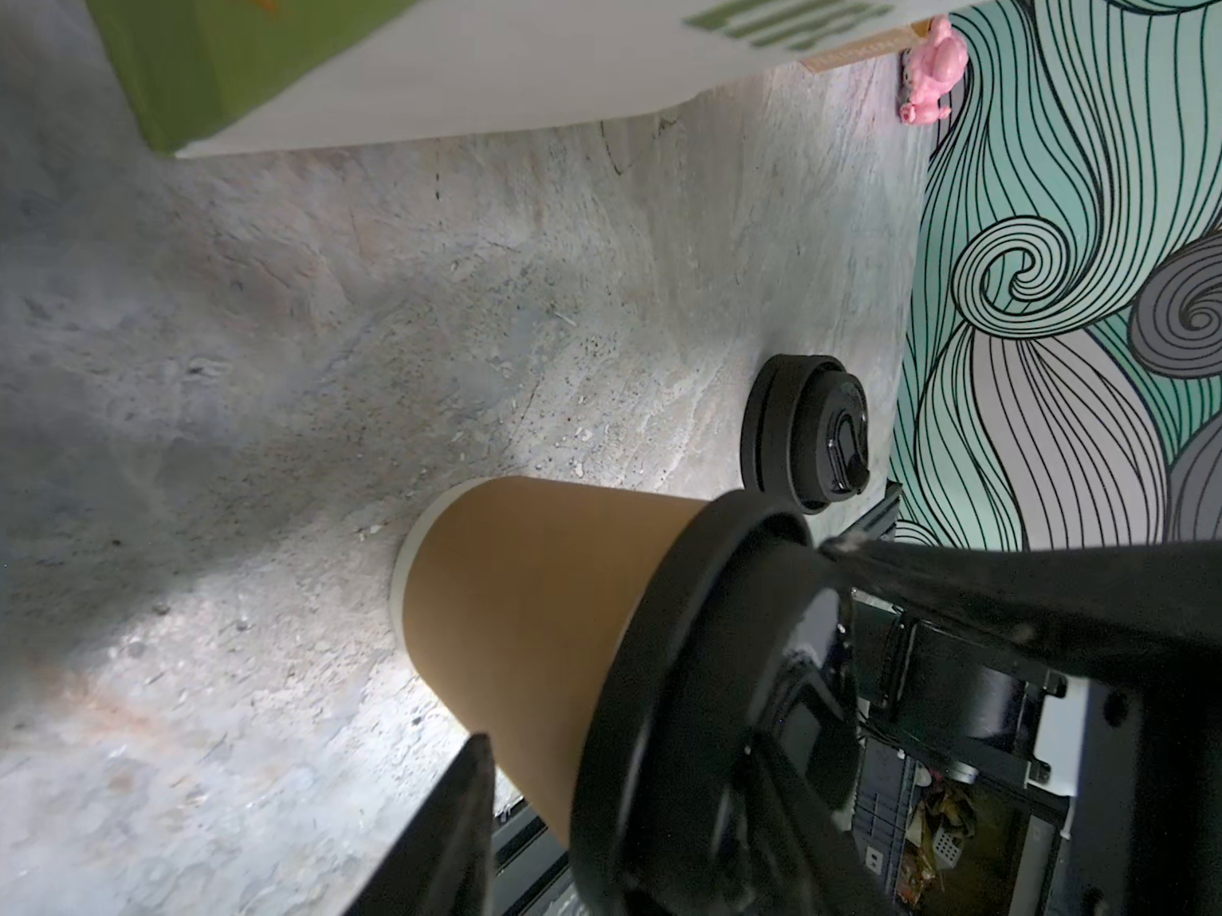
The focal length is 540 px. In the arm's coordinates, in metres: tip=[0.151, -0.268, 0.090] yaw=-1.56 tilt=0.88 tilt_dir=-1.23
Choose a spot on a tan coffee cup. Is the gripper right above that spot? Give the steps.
Tan coffee cup: at (534, 615)
Going straight down, the gripper lands at: (603, 762)
Error right in the picture ≈ 0.006 m, ignoring height (the point only appears left of the landing spot because of the viewpoint)
Error up in the picture ≈ 0.016 m
Picture right, in the arm's axes = (cos(yaw), sin(yaw)) = (cos(-1.56), sin(-1.56)) = (0.011, -1.000)
Picture up, in the arm's axes = (-sin(yaw), cos(yaw)) = (1.000, 0.011)
Move = error right × picture right + error up × picture up = 0.006 × (0.011, -1.000) + 0.016 × (1.000, 0.011) = (0.016, -0.006) m
New position = tip + move = (0.151, -0.268) + (0.016, -0.006) = (0.167, -0.274) m
Distance to move = √(0.016² + (-0.006)²) = 0.017 m
Lined up (within 0.02 m)? 0.017 < 0.02, so yes
